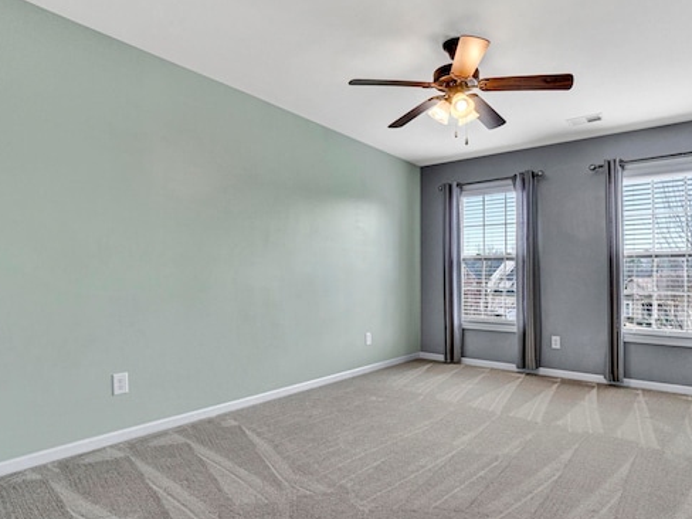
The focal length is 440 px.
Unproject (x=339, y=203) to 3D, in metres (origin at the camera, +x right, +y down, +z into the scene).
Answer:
(-0.05, -0.57, 4.55)

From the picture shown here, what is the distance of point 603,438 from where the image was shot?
106 inches

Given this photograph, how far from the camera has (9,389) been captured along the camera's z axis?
2.47 metres

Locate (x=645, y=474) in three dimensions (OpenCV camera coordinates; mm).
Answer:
(1629, 1167, 2180)

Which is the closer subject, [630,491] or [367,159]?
[630,491]

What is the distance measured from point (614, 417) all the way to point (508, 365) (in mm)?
1691

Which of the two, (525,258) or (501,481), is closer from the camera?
(501,481)

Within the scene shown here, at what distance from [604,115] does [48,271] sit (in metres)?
4.42

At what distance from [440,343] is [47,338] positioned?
13.3 ft

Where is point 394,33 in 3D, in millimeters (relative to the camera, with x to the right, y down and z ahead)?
(303, -1353, 2644)

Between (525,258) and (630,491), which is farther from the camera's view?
(525,258)

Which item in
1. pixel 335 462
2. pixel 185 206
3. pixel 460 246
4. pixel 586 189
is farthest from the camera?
pixel 460 246

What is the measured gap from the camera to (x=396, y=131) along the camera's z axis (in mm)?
4428

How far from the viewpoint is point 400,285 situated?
533 cm

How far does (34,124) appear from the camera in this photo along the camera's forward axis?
2.62m

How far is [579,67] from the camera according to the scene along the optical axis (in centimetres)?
296

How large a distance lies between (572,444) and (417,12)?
277 centimetres

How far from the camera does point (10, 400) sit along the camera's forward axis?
2475mm

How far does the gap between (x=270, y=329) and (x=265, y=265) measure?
1.80 ft

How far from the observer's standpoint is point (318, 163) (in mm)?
4326

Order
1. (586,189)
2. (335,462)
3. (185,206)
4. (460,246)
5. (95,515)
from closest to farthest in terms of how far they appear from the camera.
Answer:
1. (95,515)
2. (335,462)
3. (185,206)
4. (586,189)
5. (460,246)

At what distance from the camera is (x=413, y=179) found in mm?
5593

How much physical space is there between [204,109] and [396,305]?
9.82 feet
